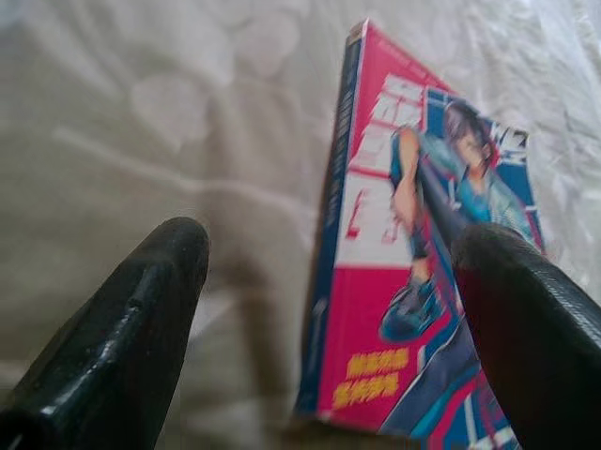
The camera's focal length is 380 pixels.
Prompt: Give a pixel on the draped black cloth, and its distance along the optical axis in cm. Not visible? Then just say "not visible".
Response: not visible

Prompt: Which sits further from the lens, the surface at x=185, y=185 or the surface at x=51, y=248?
Response: The surface at x=185, y=185

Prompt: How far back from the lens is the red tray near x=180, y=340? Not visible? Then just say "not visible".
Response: not visible

Prompt: In this image, which is closer: the surface at x=430, y=295 or the surface at x=467, y=165?
Response: The surface at x=430, y=295

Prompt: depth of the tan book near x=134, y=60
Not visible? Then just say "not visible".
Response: not visible

Prompt: Locate the book and estimate the distance from the camera (cm). Not visible? Then just say "not visible".
Response: x=423, y=244, 17.0 centimetres

